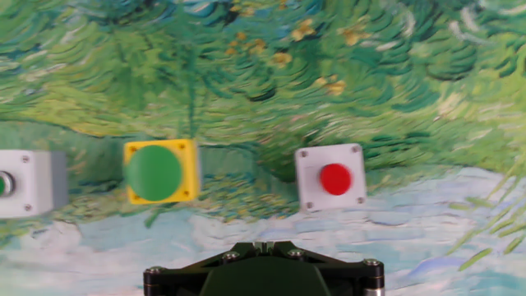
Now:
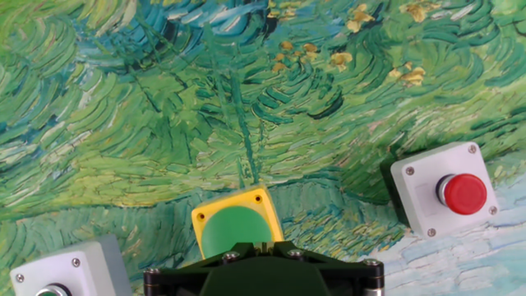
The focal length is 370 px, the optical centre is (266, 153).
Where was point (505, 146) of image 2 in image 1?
[395, 160]
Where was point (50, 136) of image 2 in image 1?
[31, 60]
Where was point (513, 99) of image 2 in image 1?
[411, 125]
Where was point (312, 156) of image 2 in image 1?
[241, 130]
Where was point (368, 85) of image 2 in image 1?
[298, 84]
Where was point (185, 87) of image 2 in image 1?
[150, 48]
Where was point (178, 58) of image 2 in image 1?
[151, 23]
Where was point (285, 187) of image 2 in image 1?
[213, 149]
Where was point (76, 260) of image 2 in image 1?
[26, 157]
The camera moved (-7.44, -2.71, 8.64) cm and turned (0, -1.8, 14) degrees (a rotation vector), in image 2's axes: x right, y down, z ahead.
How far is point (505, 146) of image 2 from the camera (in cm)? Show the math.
Same point in image 1: (395, 160)
Lens distortion: small
Without the rotation = (395, 160) rotated by (0, 1.8, -14) degrees = (406, 127)
Shift in x = 406 - 505 = -99 px
Pixels from centre = 406 - 266 = 140 px
Depth = (focal length * move right - pixels from centre * move ahead) / shift = (370 * (-7.44) - 140 * 8.64) / (-99) = (-2752.8 - 1209.6) / (-99) = -3962.4 / (-99) = 40.0 cm
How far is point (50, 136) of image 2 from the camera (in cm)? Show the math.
Same point in image 1: (31, 60)
Lens distortion: small
Without the rotation = (31, 60) rotated by (0, 1.8, -14) degrees = (32, 119)
Shift in x = 32 - 50 = -18 px
Pixels from centre = 32 - 266 = -234 px
Depth = (focal length * move right - pixels from centre * move ahead) / shift = (370 * (-7.44) - (-234) * 8.64) / (-18) = (-2752.8 - (-2021.76)) / (-18) = -731.04 / (-18) = 40.6 cm
